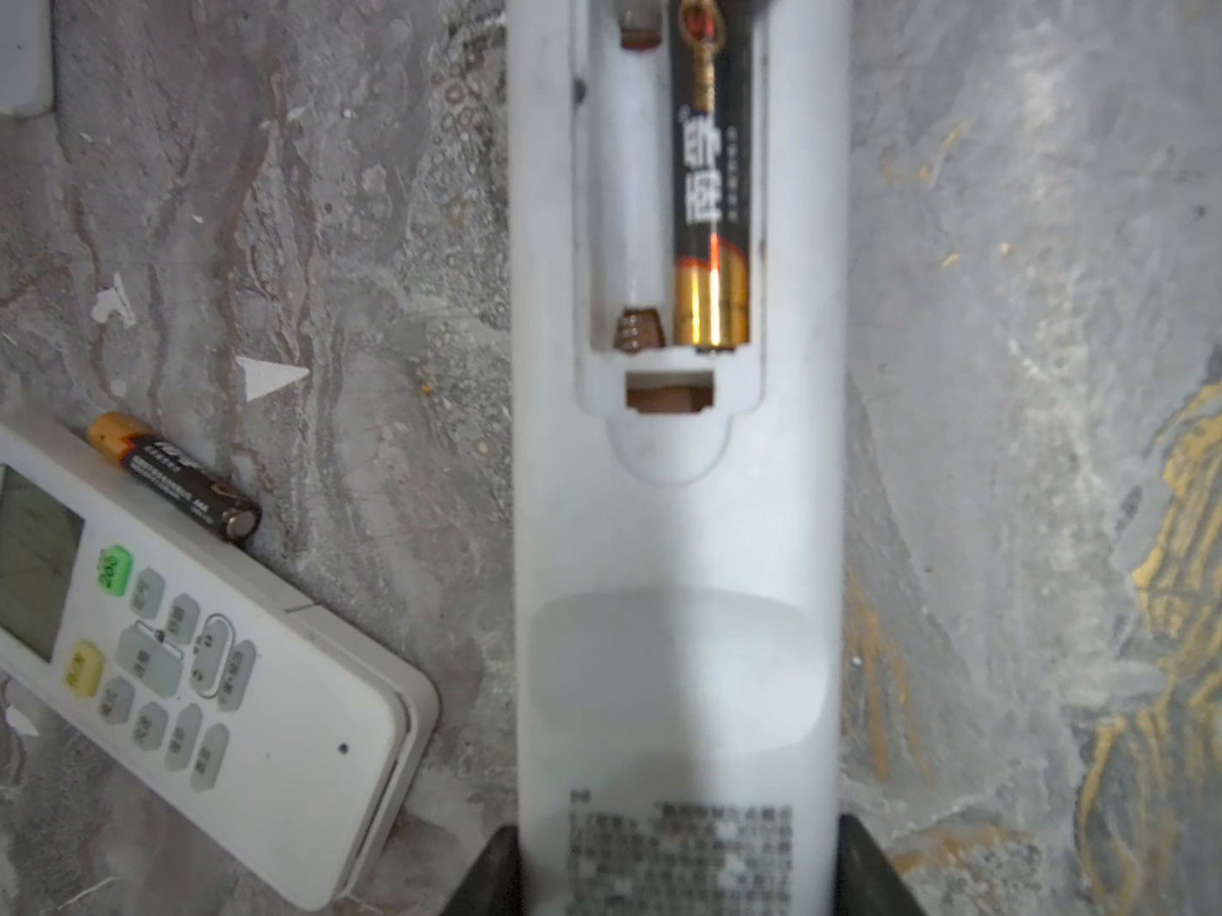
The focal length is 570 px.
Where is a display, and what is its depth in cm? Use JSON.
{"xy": [35, 537], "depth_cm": 13.5}
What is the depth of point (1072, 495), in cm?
9.8
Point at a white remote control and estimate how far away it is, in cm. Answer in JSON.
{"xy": [261, 714], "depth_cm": 12.3}
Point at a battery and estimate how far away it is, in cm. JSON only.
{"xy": [210, 501], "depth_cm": 13.0}
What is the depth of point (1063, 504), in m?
0.098
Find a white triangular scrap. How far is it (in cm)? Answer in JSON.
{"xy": [267, 377], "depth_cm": 13.3}
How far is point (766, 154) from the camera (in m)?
0.075
